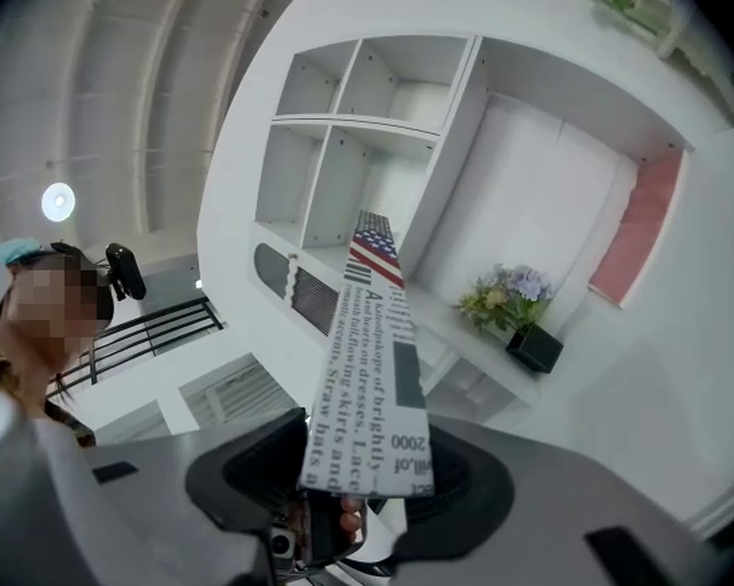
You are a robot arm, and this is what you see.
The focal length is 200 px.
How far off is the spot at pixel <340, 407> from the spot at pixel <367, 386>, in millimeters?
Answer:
14 millimeters
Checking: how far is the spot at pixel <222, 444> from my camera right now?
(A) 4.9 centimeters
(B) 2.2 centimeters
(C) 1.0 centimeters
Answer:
(A)
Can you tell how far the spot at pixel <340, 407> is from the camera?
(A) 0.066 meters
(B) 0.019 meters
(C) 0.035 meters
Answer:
(A)
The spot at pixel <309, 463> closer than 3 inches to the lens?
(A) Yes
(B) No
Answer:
(A)
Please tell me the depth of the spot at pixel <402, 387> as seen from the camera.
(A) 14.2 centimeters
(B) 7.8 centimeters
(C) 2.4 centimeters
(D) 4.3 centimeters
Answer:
(B)
